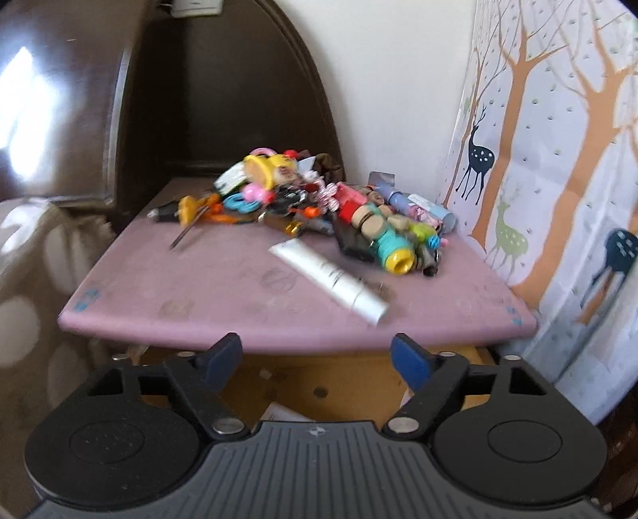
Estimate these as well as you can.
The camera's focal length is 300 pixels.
Of the spot at pixel x=163, y=265 and the spot at pixel x=96, y=326, the one with the larger depth is the spot at pixel x=163, y=265.
The distance from the camera to the spot at pixel x=334, y=87 comes out to forty-six centimetres.
The distance from the camera to the spot at pixel x=335, y=369 exceeds that to the spot at pixel x=540, y=100 by nineteen centimetres.
Comparing how far the spot at pixel x=568, y=230 and the spot at pixel x=256, y=191 are from the camera, the nearer is the spot at pixel x=568, y=230.
Measured point to point, the spot at pixel x=540, y=100 and the spot at pixel x=335, y=369 are forty-six centimetres apart.
